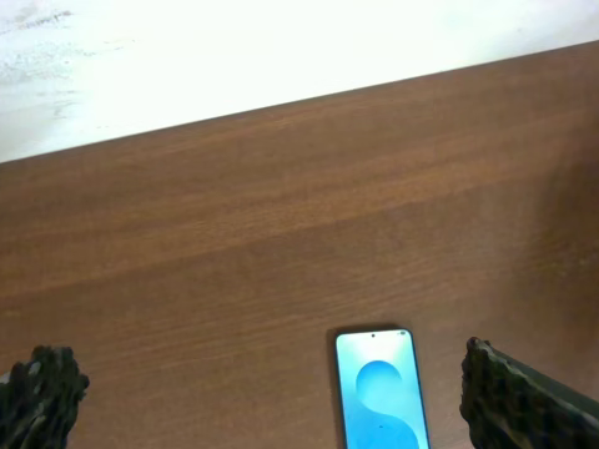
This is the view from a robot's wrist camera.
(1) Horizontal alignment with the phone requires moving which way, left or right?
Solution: right
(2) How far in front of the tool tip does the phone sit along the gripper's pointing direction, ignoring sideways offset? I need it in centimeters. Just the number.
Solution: 21.4
